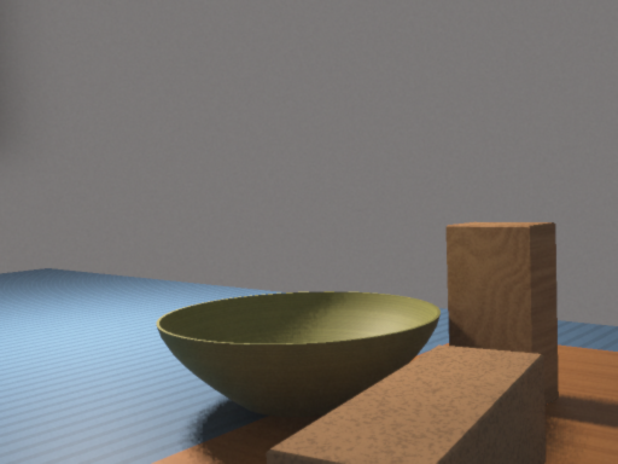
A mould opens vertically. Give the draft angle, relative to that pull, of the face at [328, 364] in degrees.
approximately 32 degrees
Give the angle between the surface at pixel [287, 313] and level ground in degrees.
approximately 56 degrees
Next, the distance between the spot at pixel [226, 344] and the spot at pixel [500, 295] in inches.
approximately 5.5 inches
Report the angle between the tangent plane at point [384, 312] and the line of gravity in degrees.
approximately 31 degrees
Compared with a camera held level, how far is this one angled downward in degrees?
approximately 3 degrees
